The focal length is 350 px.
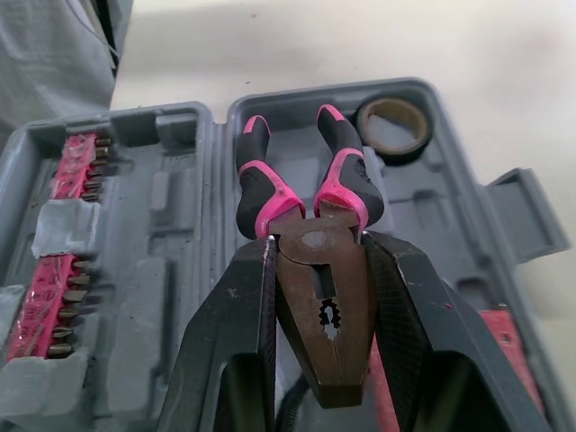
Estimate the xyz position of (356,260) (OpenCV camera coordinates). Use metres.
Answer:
(0.017, 0.011, 0.090)

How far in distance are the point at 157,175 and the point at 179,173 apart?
0.012 meters

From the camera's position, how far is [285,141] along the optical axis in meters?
0.203

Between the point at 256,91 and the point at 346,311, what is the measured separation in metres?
0.188

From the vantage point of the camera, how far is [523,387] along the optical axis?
2.01 inches

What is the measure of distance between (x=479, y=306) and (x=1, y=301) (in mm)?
214

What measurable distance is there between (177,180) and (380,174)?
10.9cm

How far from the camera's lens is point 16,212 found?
0.191m

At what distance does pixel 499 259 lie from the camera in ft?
0.486

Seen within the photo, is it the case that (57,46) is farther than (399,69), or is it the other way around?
(57,46)

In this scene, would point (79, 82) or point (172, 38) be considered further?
point (79, 82)

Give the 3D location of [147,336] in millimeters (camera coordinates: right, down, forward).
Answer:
(-59, 50, 146)

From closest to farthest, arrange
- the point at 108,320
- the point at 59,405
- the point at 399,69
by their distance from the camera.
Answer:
1. the point at 59,405
2. the point at 108,320
3. the point at 399,69

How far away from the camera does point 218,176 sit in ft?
0.596

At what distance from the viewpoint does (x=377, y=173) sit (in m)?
0.177

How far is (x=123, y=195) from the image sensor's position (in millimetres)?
194

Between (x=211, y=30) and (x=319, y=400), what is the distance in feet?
0.907

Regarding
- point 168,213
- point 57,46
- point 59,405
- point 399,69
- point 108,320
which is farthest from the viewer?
point 57,46

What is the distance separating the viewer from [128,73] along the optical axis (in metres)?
0.253

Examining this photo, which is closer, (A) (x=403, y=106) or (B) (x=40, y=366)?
(B) (x=40, y=366)

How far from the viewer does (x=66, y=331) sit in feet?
0.500

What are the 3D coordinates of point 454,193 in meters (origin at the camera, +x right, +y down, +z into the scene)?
(0.082, -0.011, 0.173)

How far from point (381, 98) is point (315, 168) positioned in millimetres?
58
